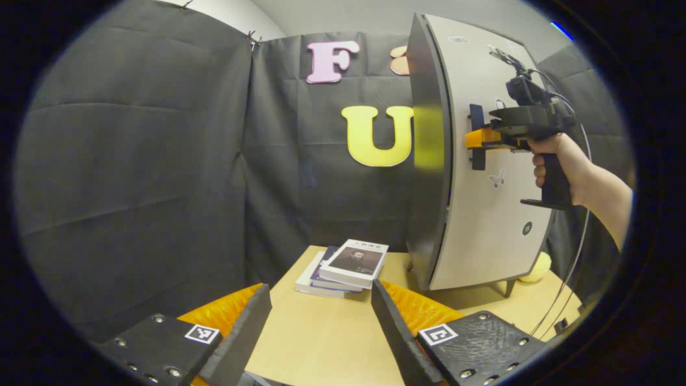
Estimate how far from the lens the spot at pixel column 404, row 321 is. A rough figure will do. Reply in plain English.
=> The spot at pixel column 404, row 321 sits 4 inches from the camera.
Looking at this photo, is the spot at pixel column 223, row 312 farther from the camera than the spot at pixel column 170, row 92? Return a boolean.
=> False
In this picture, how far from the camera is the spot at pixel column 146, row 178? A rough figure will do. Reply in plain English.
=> As far as I can tell, the spot at pixel column 146, row 178 is 18 inches from the camera.
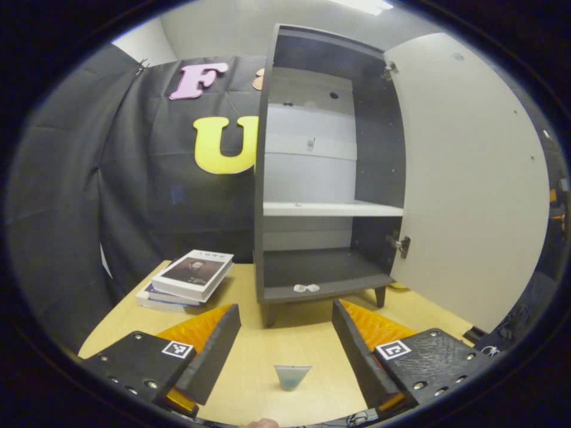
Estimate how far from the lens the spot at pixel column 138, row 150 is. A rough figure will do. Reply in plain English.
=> The spot at pixel column 138, row 150 sits 19 inches from the camera.
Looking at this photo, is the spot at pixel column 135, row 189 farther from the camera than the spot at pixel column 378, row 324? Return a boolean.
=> True
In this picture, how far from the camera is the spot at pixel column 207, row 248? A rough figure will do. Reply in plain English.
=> As far as I can tell, the spot at pixel column 207, row 248 is 23 inches from the camera.
